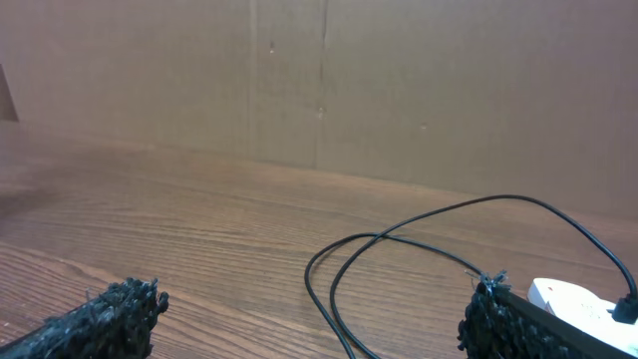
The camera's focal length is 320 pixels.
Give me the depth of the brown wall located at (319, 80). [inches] About 23.4 in.
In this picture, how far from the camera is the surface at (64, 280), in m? About 0.347 m.
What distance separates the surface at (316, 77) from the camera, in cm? About 59.5 cm.
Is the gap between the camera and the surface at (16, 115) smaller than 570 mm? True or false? False.
